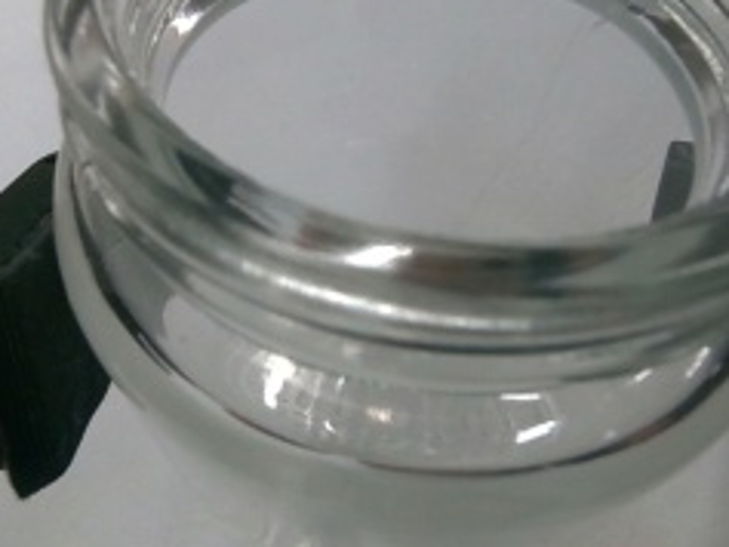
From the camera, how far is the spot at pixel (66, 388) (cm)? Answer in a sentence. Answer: The distance from the camera to the spot at pixel (66, 388) is 8.3 cm.
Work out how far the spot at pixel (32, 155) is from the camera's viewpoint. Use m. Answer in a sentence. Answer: Seen from the camera, the spot at pixel (32, 155) lies at a depth of 0.273 m.
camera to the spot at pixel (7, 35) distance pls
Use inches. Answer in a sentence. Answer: The distance between the lens and the spot at pixel (7, 35) is 12.2 in.
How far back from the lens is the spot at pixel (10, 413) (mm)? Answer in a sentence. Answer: From the lens, the spot at pixel (10, 413) is about 77 mm away.
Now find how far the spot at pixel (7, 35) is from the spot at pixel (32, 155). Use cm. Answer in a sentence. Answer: The segment joining the spot at pixel (32, 155) and the spot at pixel (7, 35) has a length of 8.2 cm.
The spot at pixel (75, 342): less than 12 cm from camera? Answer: Yep
